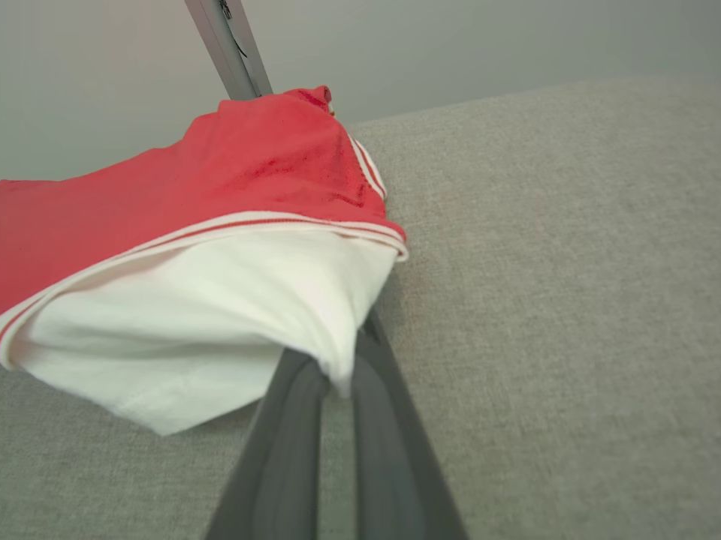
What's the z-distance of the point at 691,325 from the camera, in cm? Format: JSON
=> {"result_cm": 14.2}
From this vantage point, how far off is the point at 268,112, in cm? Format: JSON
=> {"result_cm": 19.0}
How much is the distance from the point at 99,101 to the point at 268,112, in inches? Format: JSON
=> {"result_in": 19.3}
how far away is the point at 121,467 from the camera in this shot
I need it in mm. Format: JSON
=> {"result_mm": 136}
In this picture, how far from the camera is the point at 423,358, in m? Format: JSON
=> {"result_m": 0.147}
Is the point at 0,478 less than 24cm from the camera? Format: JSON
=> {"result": true}
